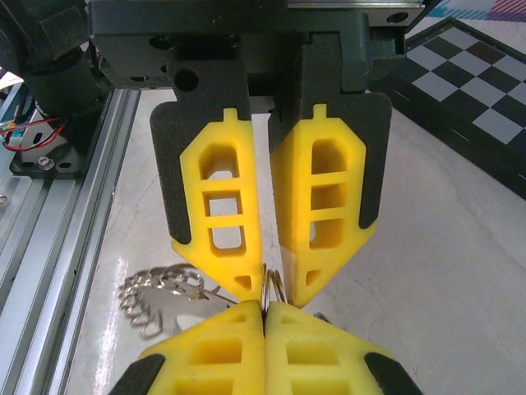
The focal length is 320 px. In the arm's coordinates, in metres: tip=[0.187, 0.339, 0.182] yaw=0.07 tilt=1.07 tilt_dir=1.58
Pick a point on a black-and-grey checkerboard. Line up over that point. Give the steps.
Black-and-grey checkerboard: at (459, 84)
Going straight down, the gripper lands at: (236, 381)
Error right in the image ≈ 0.249 m
Error up in the image ≈ 0.303 m
Image right, in the arm's axes = (cos(yaw), sin(yaw)) = (cos(0.07), sin(0.07)) = (0.998, 0.070)
Image up, in the arm's axes = (-sin(yaw), cos(yaw)) = (-0.070, 0.998)
Move = error right · image right + error up · image up = 0.249 · (0.998, 0.070) + 0.303 · (-0.070, 0.998) = (0.227, 0.320) m
New position = tip + move = (0.187, 0.339) + (0.227, 0.320) = (0.414, 0.659) m
Length of the move = √(0.227² + 0.320²) = 0.392 m
Lined up before the move (within 0.02 m)? 0.392 ≥ 0.02, so no
